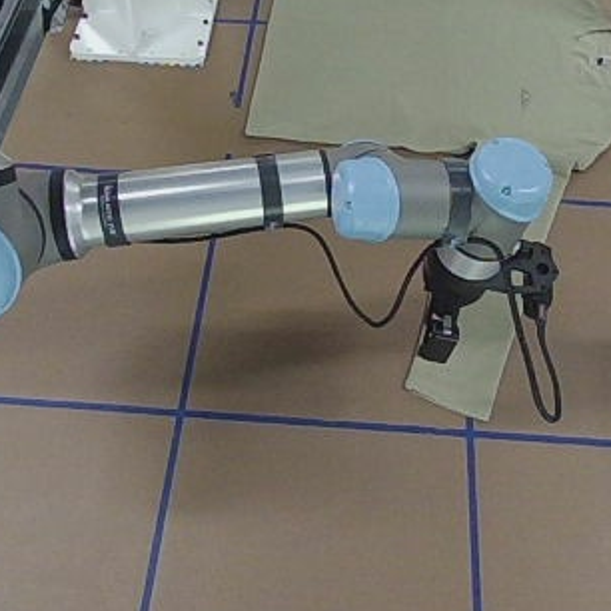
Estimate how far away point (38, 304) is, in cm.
111.7
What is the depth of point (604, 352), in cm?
108.1
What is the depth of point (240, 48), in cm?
144.0
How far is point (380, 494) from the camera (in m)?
0.960
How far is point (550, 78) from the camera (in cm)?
139.2
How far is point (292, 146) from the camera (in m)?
1.295
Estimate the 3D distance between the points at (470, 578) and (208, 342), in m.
0.468
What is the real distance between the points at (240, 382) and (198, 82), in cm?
60.0
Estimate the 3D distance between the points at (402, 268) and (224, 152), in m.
0.379
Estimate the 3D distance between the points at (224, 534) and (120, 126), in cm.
72.0
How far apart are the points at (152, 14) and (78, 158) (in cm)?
32.8
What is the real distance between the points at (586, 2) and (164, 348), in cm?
108.5
